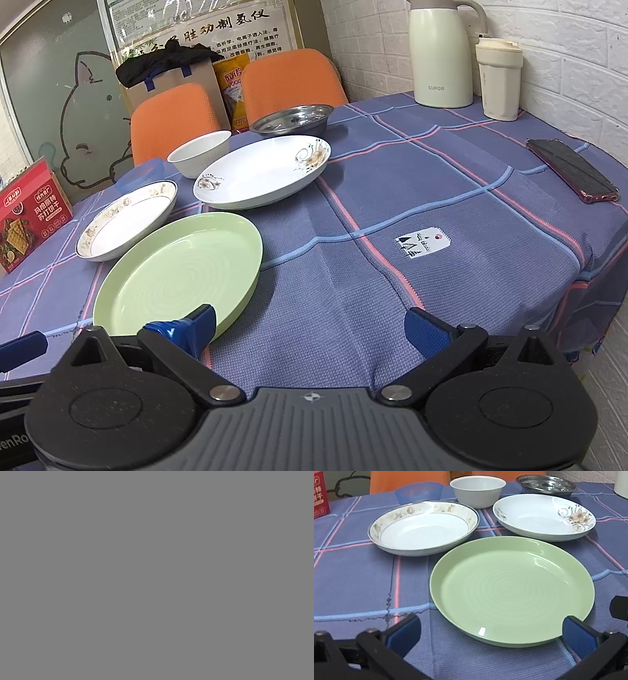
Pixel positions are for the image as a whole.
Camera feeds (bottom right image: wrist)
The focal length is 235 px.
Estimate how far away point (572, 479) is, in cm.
108.2
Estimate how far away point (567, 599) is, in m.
0.25
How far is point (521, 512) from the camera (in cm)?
43.3
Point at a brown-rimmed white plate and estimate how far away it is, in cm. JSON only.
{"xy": [423, 528], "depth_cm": 37.3}
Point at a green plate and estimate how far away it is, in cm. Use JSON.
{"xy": [512, 589], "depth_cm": 26.1}
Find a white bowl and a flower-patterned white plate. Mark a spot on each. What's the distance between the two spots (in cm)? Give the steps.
White bowl: pixel (478, 491), depth ≈ 41.6 cm
Flower-patterned white plate: pixel (543, 517), depth ≈ 42.8 cm
Gap in the image plane ≈ 13.1 cm
Depth gap = 42.8 − 41.6 = 1.2 cm
Total distance = √(gap in the image plane² + depth gap²) = √(13.1² + 1.2²) = 13.2 cm
